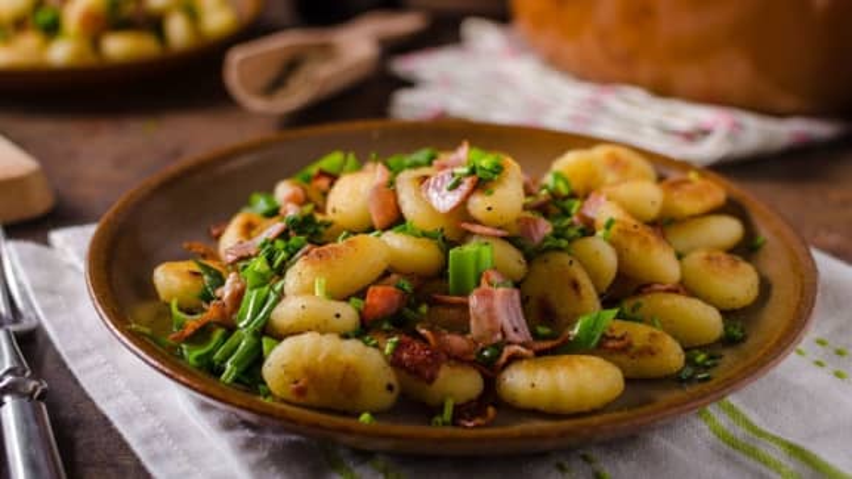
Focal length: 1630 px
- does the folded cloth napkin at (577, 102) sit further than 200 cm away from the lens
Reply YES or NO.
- NO
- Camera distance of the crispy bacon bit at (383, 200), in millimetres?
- Its depth is about 532 mm.
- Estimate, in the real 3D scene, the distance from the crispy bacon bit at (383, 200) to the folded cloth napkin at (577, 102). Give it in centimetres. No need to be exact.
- The distance is about 30 cm.
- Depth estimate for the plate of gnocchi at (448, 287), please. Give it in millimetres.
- About 516 mm.
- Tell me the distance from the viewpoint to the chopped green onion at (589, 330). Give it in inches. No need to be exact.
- Roughly 20 in from the viewpoint.
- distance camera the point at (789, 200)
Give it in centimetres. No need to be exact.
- Approximately 71 cm.
